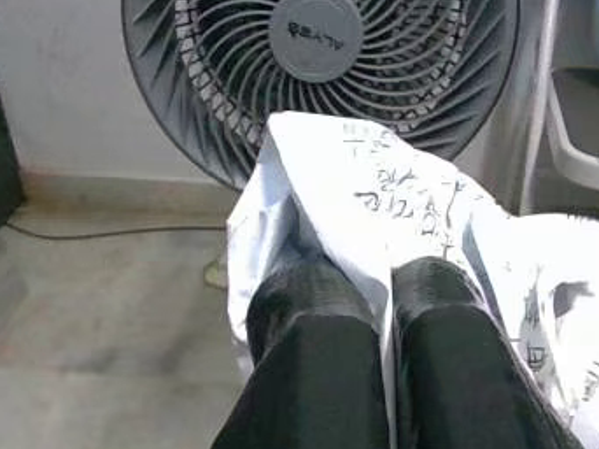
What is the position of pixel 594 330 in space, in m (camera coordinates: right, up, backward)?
(0.047, -0.017, -0.112)

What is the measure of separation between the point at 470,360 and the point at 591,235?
61mm

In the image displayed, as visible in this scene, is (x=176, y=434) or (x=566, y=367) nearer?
(x=566, y=367)

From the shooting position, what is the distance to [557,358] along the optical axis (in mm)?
108

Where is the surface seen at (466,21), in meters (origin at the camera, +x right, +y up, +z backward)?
(0.106, 0.127, -0.454)

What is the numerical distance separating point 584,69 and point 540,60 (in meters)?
0.103

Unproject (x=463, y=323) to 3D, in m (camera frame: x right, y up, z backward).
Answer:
(0.017, -0.010, -0.074)

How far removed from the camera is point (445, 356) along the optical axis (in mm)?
70

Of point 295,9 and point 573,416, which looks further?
point 295,9

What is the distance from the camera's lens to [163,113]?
49.6cm

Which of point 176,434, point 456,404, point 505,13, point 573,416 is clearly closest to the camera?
point 456,404

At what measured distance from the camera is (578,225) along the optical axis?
119 millimetres

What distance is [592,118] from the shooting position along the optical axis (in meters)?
0.956

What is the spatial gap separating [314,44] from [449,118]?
0.102 m

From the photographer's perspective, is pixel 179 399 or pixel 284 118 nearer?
pixel 284 118

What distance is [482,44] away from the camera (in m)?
0.459

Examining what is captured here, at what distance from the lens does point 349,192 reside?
10.3 centimetres

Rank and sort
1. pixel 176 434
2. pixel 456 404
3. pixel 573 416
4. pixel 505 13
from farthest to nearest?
pixel 176 434, pixel 505 13, pixel 573 416, pixel 456 404

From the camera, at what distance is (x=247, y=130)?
1.643 ft

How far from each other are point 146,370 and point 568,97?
0.749 meters

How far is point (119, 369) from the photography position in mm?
1111

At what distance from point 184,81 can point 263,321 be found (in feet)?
1.402
